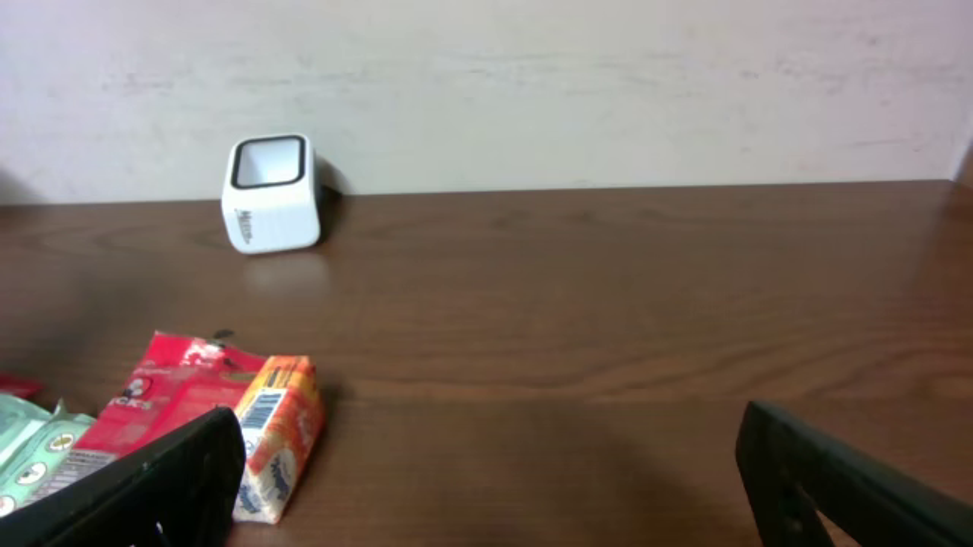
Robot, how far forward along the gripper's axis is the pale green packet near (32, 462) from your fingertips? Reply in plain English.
The gripper's remaining advance to be level with the pale green packet near (32, 462) is 0.121 meters.
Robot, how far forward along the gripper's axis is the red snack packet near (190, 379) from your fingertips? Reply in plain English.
The gripper's remaining advance to be level with the red snack packet near (190, 379) is 0.170 meters.
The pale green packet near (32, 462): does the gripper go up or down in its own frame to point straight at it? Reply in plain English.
In the tool frame, the vertical direction toward the pale green packet near (32, 462) is down.
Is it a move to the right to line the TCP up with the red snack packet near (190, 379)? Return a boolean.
false
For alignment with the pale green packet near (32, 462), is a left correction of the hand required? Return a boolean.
true
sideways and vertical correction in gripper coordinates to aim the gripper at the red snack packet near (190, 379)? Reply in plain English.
To line the gripper up with the red snack packet near (190, 379) in its own frame, it should move 0.178 meters to the left and 0.112 meters down.
